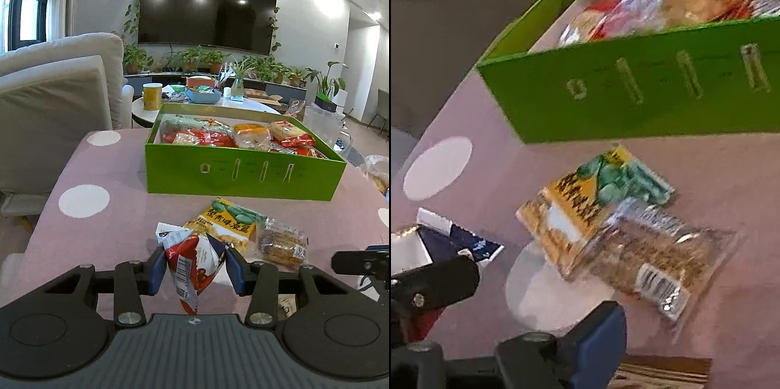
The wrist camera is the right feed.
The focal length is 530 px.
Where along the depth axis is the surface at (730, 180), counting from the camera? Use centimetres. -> 26.1 centimetres.
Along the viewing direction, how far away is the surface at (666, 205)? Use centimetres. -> Somewhere near 27.0 centimetres.
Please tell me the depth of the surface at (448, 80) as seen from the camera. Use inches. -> 34.0 inches or so.
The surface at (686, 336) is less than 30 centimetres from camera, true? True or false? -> True.
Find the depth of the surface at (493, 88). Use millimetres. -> It's 348 millimetres away.
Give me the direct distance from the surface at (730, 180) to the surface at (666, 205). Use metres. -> Close to 0.035 metres.
